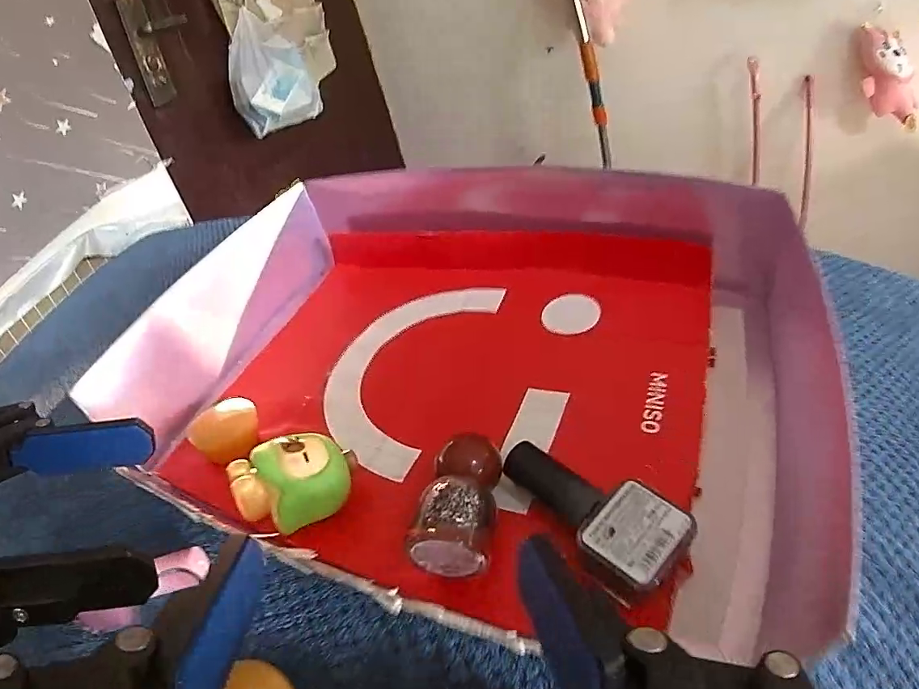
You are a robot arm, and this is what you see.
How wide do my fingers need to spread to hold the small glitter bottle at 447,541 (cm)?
~2.7cm.

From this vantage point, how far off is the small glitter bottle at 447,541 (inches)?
~6.2in.

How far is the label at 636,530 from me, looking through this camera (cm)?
~14.3cm.

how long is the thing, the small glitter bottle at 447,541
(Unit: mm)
~54mm.

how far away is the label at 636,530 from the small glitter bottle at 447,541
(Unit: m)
~0.062m.

